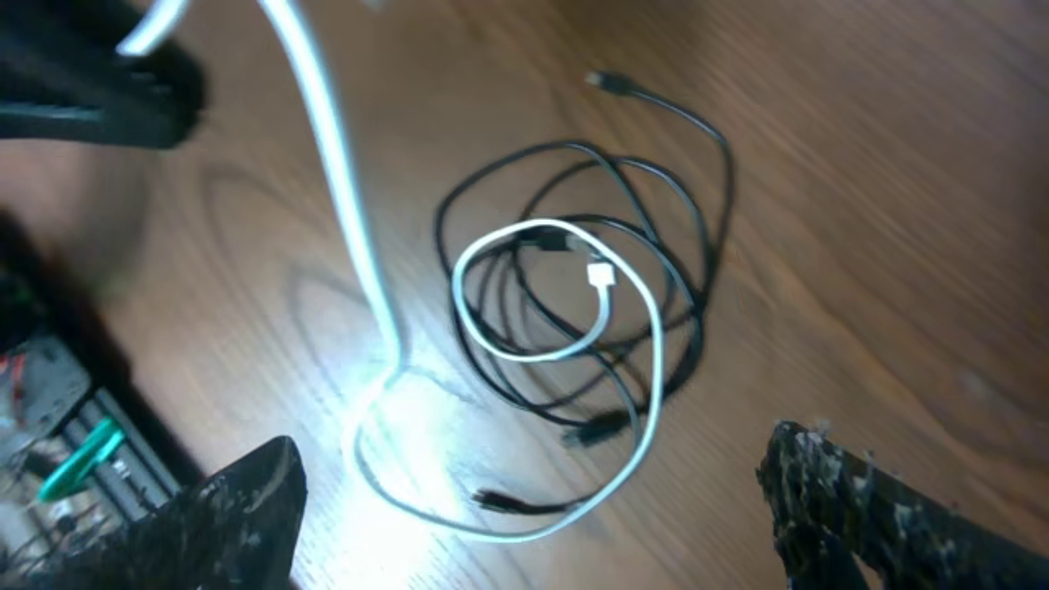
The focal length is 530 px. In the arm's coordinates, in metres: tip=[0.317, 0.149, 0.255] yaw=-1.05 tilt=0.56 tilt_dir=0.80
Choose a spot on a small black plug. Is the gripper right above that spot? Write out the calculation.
Small black plug: pixel (607, 425)
Going straight down, the gripper lands at: (588, 387)
Error right in the picture ≈ 0.012 m
Error up in the picture ≈ -0.024 m
Picture right, in the arm's axes = (cos(yaw), sin(yaw)) = (cos(-1.05), sin(-1.05)) = (0.498, -0.867)
Picture up, in the arm's axes = (-sin(yaw), cos(yaw)) = (0.867, 0.498)
Move = error right * picture right + error up * picture up = 0.012 * (0.498, -0.867) + (-0.024) * (0.867, 0.498) = (-0.015, -0.022) m
Goal = tip + move = (0.317, 0.149) + (-0.015, -0.022) = (0.302, 0.127) m
Distance to move = sqrt((-0.015)^2 + (-0.022)^2) = 0.027 m
Lined up (within 0.02 m)? 0.027 >= 0.02, so no
